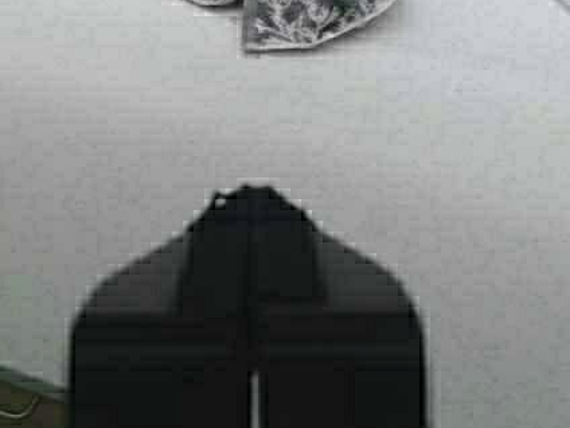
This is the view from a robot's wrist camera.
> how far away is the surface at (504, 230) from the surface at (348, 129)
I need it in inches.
The distance is about 5.7 in.
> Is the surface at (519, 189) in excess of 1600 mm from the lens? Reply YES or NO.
NO.
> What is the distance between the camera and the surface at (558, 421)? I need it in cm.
53.0 cm from the camera.
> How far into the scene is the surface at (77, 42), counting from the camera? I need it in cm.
I'd say 75.0 cm.
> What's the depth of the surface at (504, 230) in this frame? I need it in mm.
I'd say 610 mm.
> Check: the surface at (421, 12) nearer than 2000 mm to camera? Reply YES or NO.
YES.
